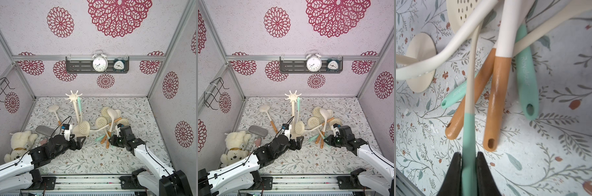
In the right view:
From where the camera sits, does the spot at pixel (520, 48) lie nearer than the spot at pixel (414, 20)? yep
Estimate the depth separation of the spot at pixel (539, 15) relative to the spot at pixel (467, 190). It's 3.5 inches deeper.
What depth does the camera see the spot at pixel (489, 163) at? Looks like 7.4 inches.
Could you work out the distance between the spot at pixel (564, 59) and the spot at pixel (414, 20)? ~13.8 inches
